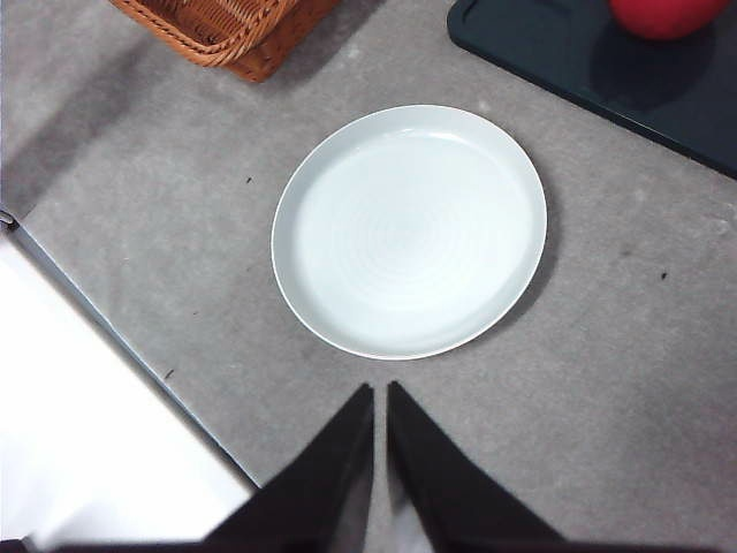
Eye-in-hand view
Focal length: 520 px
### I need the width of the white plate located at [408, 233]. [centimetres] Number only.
18.5

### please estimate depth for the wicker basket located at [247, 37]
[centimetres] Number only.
38.2

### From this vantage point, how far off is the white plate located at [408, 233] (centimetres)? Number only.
35.8

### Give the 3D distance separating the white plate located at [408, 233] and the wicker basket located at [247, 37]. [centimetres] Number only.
18.8

